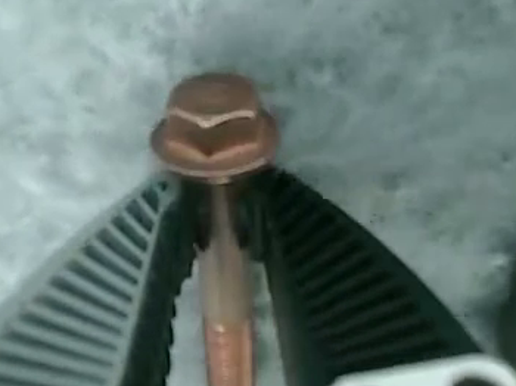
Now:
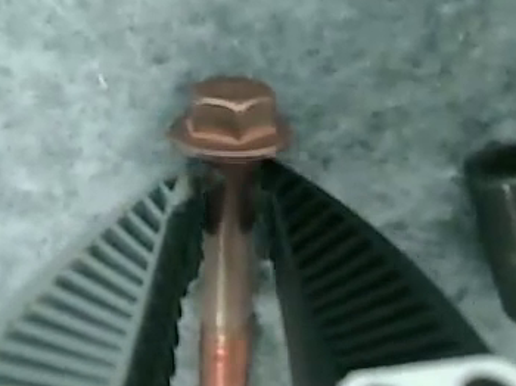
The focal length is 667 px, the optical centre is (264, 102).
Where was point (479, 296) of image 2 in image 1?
hidden
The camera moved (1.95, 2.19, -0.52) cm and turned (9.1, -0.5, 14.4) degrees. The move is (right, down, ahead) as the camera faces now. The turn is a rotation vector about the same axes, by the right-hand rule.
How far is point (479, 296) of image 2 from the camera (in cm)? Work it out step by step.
Match in image 1: hidden, so can't triangulate
Estimated depth ≈ 14.1 cm
